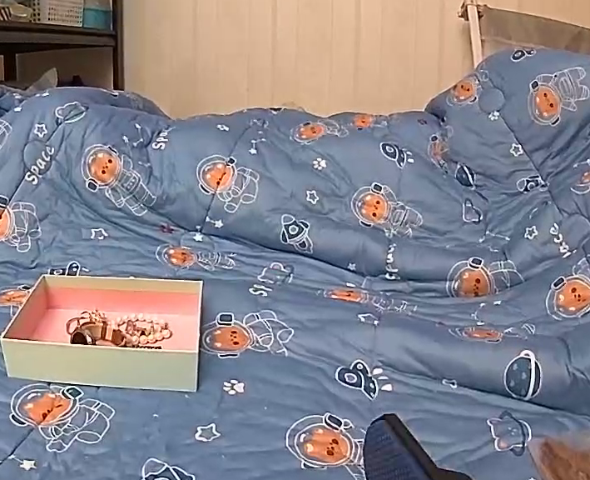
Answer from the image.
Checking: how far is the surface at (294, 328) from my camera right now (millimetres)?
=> 586
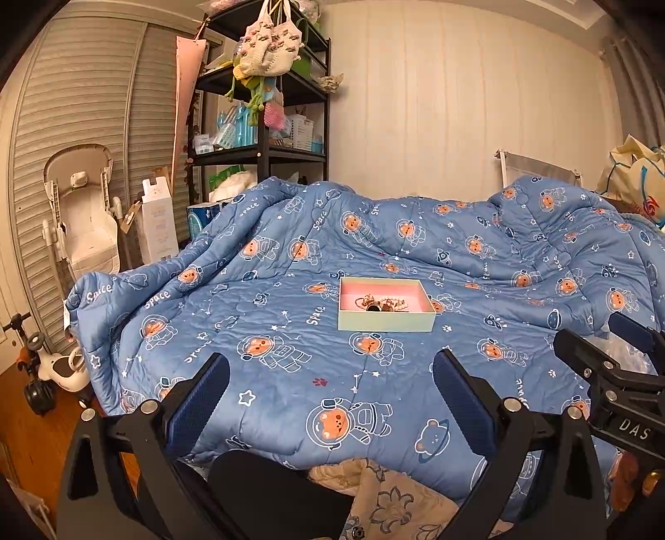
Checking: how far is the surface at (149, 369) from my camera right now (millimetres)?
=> 350
